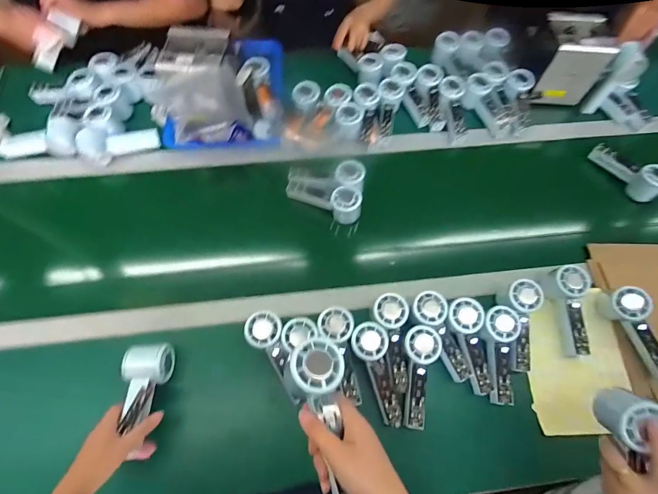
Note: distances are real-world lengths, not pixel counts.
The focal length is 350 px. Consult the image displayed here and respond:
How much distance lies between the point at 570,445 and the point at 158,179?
1098 millimetres

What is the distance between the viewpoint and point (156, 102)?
79.1cm

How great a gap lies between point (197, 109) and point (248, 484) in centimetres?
69.9

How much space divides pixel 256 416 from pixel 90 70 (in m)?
0.79

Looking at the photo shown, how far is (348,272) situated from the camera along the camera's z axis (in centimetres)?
98.7

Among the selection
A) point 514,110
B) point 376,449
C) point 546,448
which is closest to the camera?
point 376,449

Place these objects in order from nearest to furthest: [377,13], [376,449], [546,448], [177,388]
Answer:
[376,449]
[546,448]
[177,388]
[377,13]

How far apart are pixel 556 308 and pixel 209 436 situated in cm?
65.4

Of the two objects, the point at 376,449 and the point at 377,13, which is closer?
the point at 376,449

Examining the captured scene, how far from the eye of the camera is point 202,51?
699 millimetres

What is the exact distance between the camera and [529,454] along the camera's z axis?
57.2cm

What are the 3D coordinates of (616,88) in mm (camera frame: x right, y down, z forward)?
(642, -354, 788)

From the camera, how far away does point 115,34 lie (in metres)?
0.86

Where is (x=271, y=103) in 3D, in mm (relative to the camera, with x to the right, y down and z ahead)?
(-124, -311, 767)

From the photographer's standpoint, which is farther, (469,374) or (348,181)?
(348,181)

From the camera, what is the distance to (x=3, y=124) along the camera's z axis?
76.0cm

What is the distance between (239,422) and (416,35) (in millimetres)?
1659

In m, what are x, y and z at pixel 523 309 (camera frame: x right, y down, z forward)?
(0.325, 0.104, 0.590)

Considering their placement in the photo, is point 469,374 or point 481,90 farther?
point 481,90

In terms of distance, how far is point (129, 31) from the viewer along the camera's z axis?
87.5 centimetres

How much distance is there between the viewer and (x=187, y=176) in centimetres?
103.6

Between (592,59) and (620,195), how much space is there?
0.953 feet

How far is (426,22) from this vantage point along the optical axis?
5.028ft
